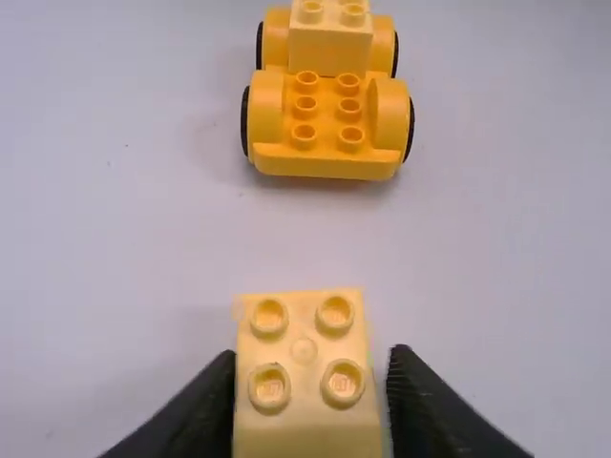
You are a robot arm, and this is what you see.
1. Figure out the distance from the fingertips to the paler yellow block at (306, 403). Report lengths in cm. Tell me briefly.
My estimate: 1.4cm.
